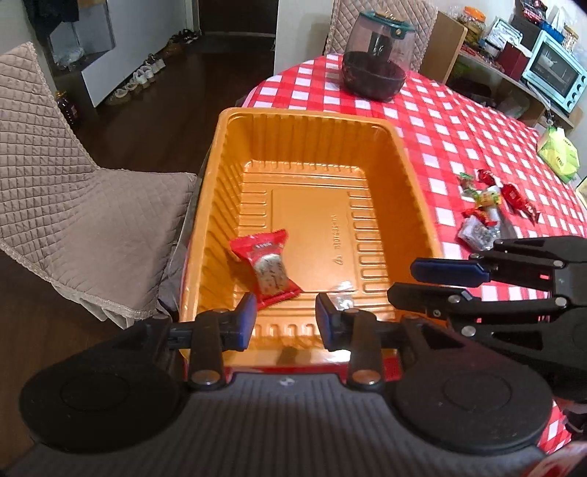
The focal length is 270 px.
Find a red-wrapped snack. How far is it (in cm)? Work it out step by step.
Pixel: (261, 250)
Opposite edges: (256, 234), (280, 301)
Span in pixels = sqrt((280 - 256)**2 + (301 - 234)**2) = 71 px
Physical span ~ 6.5 cm
Distance from the camera = focal length * physical span / span in pixels = 270 * 6.5 / 71 = 24.7 cm
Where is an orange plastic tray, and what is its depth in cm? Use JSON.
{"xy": [333, 179], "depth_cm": 34.1}
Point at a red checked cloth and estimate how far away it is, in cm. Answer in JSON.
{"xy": [451, 134], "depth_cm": 44.1}
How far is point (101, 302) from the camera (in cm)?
54.0
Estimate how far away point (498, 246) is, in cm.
15.2
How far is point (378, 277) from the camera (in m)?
0.275
